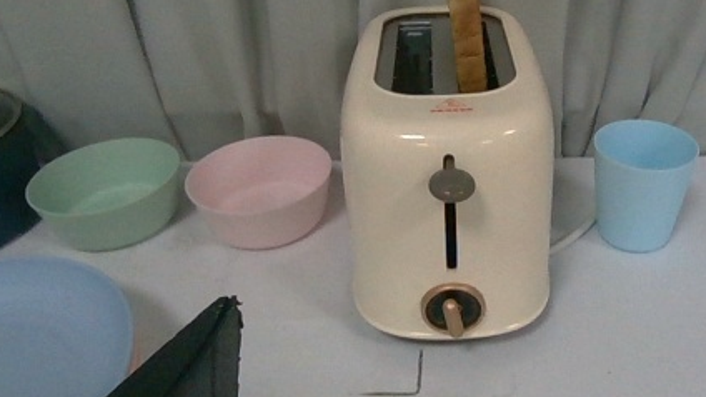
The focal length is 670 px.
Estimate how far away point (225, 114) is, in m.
0.597
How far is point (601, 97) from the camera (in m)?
0.581
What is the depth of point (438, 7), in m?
0.523
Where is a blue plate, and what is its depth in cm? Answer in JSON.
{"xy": [14, 347], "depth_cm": 42.8}
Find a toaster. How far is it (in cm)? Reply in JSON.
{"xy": [447, 169], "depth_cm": 35.0}
